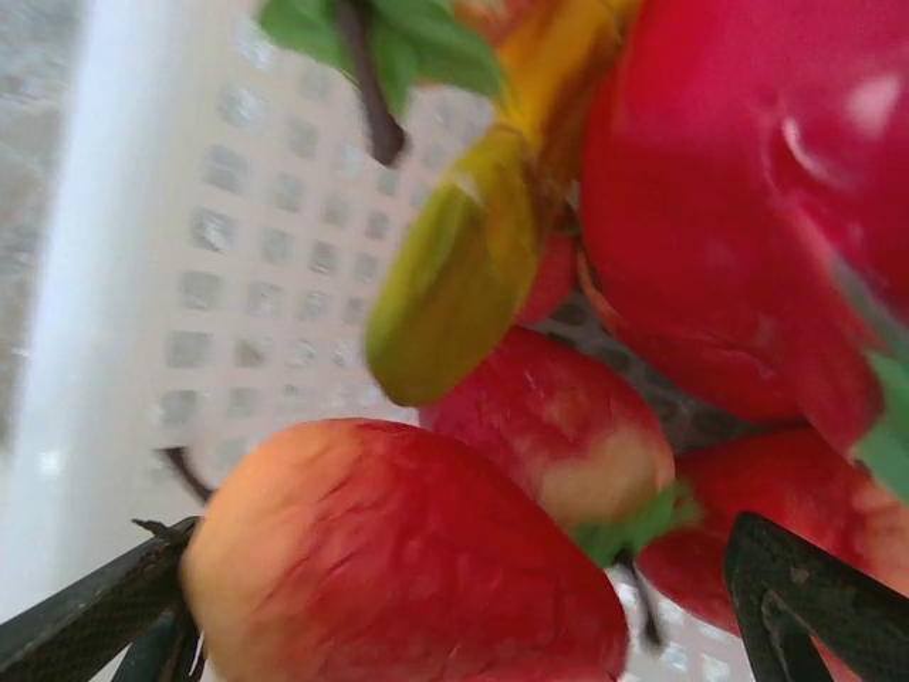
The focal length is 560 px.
If the yellow-green banana seen at x=455, y=284 drifted to the left in the image, would it gain clearance from the dragon fruit seen at x=739, y=186?
Yes
Suppose this photo were printed on window glass so it reads correctly from indoors. Seen from indoors, is the dragon fruit seen at x=739, y=186 to the left or right of the red-orange apple seen at x=414, y=556?
Right
Would the dragon fruit seen at x=739, y=186 need a longer hook than the yellow-green banana seen at x=455, y=284 to pull it in to the camera?
No
Is the claim 'the yellow-green banana seen at x=455, y=284 is nearer the camera than the dragon fruit seen at x=739, y=186' false?
Yes
